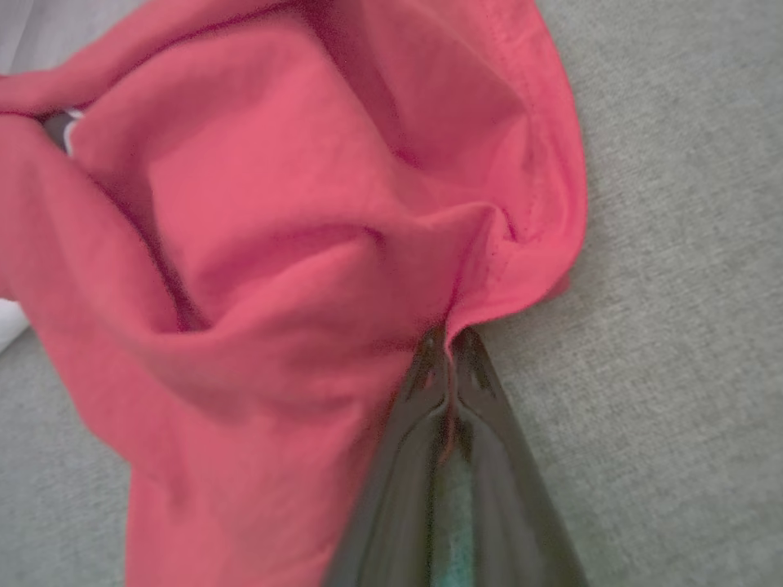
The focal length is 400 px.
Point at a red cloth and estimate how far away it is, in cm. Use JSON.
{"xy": [311, 198], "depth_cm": 7.8}
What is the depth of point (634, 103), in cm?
11.5
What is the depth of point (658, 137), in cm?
10.9
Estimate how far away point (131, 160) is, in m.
0.091
